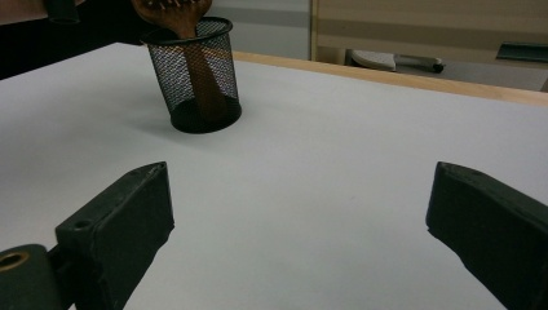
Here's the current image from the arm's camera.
Estimate how far from the lens pixel x=111, y=100 is. Answer: 15.0 in
Estimate how far from the lens pixel x=504, y=215 is. Answer: 2.5 in
Estimate how far from the lens pixel x=378, y=133 is. Answer: 11.3 in
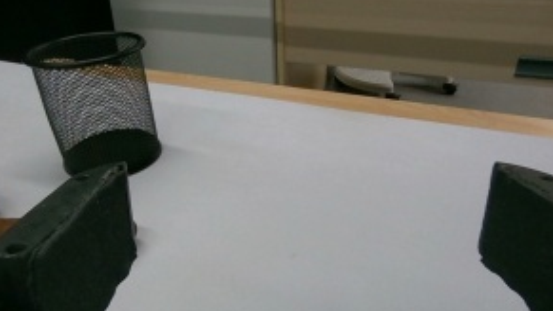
Estimate how far from the lens pixel x=198, y=80 is. Answer: 22.9 in
Estimate how far from the lens pixel x=552, y=141 is. Answer: 14.4 in
Estimate how far from the lens pixel x=187, y=116 is. Answer: 17.1 in
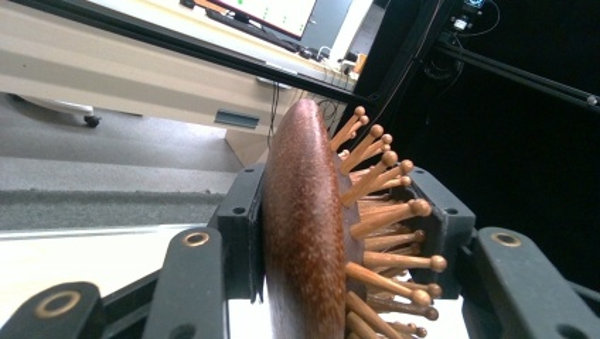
Estimate how far from the lens pixel x=464, y=127 is. Answer: 48.9 in
Estimate how far from the lens the hairbrush @ x=300, y=233 is. Answer: 2.6 in
Estimate how far from the lens pixel x=387, y=61 is. Answer: 50.1 in
